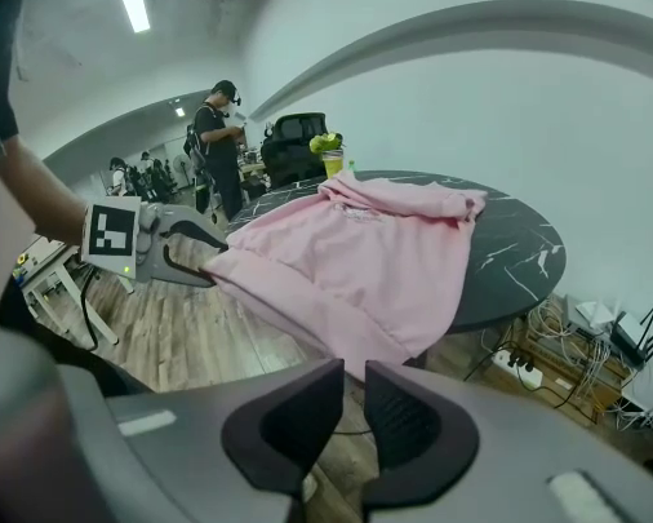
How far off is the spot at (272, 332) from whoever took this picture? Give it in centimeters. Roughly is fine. The spot at (272, 332) is at a depth of 106 centimeters.
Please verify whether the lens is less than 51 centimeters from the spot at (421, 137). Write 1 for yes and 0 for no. 0
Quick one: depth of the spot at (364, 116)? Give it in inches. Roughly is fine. The range from the camera to the spot at (364, 116) is 47 inches.
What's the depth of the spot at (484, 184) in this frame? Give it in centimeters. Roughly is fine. The distance between the lens and the spot at (484, 184) is 71 centimeters.
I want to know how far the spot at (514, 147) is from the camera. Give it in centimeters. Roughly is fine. From the lens, the spot at (514, 147) is about 53 centimeters away.
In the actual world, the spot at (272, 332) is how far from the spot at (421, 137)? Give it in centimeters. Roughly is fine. A straight line from the spot at (272, 332) to the spot at (421, 137) would be 138 centimeters long.
